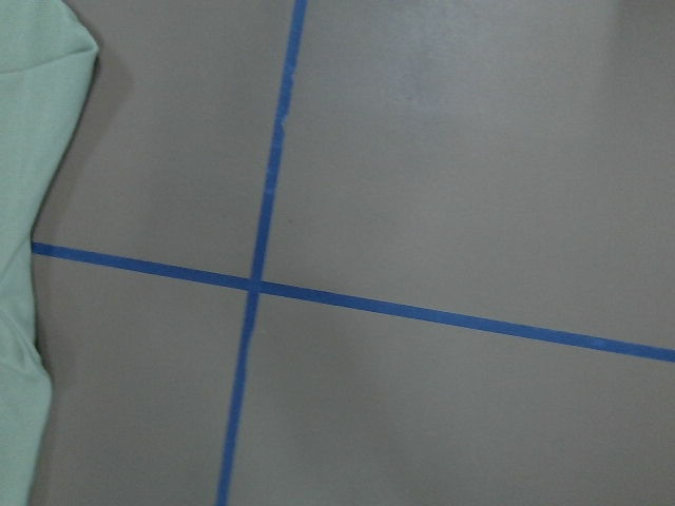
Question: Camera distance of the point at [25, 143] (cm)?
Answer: approximately 39.9 cm

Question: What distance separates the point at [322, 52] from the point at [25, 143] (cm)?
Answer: approximately 25.4 cm

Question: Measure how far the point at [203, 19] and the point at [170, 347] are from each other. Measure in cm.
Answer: approximately 26.9 cm

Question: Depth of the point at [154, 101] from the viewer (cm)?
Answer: approximately 39.7 cm

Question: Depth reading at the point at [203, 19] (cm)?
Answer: approximately 39.5 cm

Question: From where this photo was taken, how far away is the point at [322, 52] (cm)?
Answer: approximately 39.3 cm

